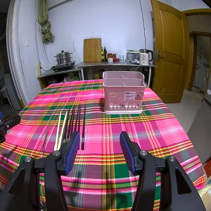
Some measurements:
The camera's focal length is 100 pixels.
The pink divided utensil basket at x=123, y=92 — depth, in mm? about 335 millimeters
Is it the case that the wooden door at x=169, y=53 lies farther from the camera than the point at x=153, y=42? no
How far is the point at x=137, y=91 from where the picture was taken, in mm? about 331 millimeters
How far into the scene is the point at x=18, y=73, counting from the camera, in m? about 0.920 meters
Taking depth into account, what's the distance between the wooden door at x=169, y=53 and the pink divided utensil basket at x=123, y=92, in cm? about 159.7 centimeters
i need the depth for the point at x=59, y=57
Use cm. about 132.0 centimeters
